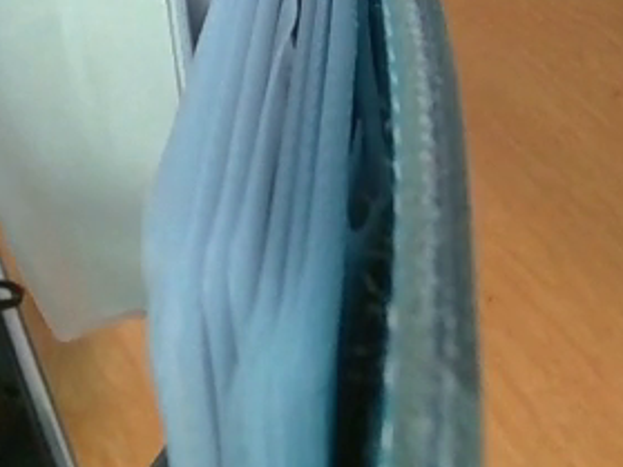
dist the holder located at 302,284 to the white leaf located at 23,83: 7.7 cm
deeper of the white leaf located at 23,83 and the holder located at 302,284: the white leaf
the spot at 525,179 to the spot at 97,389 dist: 28.0 cm
